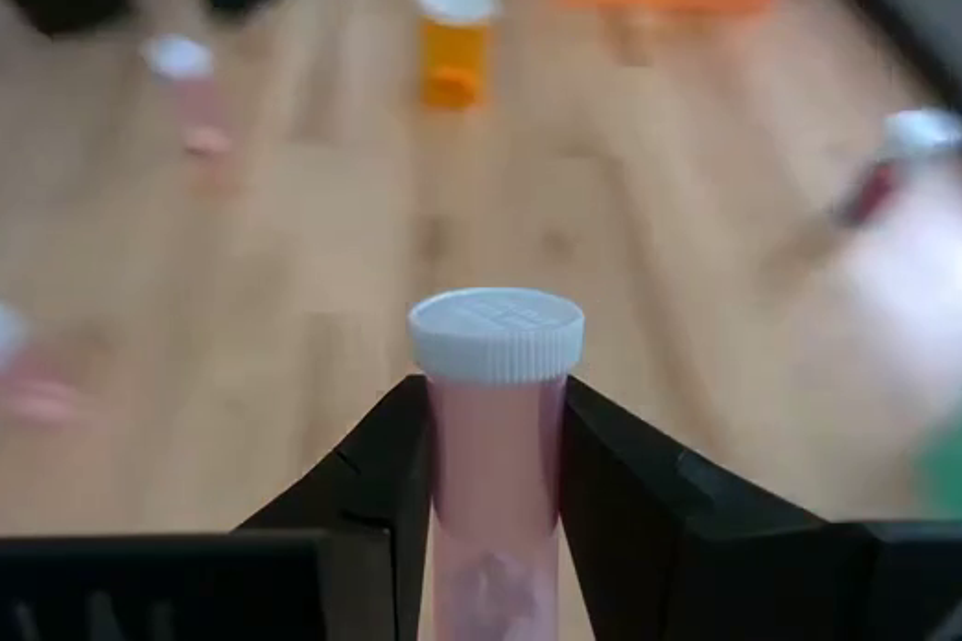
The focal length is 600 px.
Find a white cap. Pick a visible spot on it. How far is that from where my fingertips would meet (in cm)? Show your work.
Where the fingertips would meet: at (504, 405), depth ~ 10.9 cm
White cap: at (496, 336), depth ~ 7.7 cm
Forward = object depth - fingertip depth = 7.7 - 10.9 = -3.2 cm
Right of the fingertips ~ -0.4 cm
Down from the fingertips ~ -1.4 cm
Straight-line distance = sqrt(forward**2 + right**2 + down**2) = sqrt((-3.2)**2 + (-0.4)**2 + (-1.4)**2) = 3.5 cm
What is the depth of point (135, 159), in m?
0.349
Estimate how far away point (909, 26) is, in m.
0.431
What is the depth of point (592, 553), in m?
0.082
